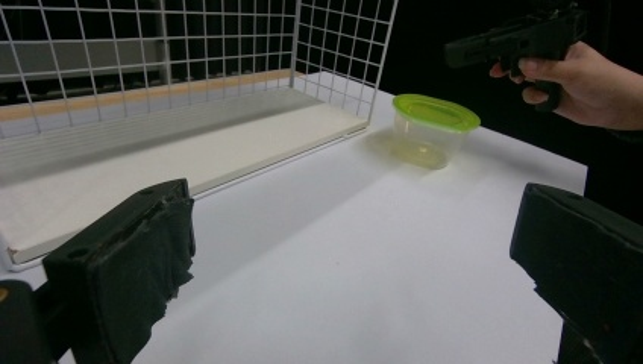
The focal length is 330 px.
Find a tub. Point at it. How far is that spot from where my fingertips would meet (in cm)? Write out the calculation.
Where the fingertips would meet: pixel (349, 204), depth ≈ 11.4 cm
Tub: pixel (434, 126), depth ≈ 36.2 cm
Ahead = object depth - fingertip depth = 36.2 - 11.4 = 24.8 cm
Right of the fingertips ≈ 11.5 cm
Down from the fingertips ≈ -6.9 cm
Total distance = sqrt(ahead^2 + right^2 + down^2) = sqrt(24.8^2 + 11.5^2 + (-6.9)^2) = 28.2 cm
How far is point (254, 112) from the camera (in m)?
0.424
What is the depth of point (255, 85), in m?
0.548
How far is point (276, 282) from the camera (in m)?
0.220
